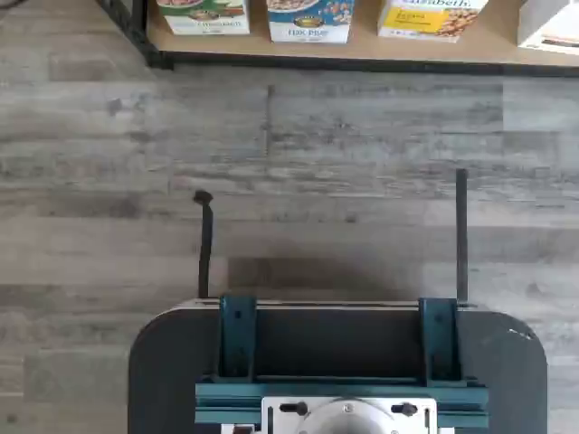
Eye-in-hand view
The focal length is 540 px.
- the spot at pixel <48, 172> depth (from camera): 1.005 meters.
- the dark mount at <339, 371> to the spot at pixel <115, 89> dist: 0.667 meters.
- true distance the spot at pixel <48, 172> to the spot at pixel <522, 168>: 0.858 meters.
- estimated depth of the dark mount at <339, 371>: 0.656 meters.
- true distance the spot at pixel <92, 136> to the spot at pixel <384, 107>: 0.533 meters.
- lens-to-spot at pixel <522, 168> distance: 0.980 meters.
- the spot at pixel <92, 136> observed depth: 1.002 meters.
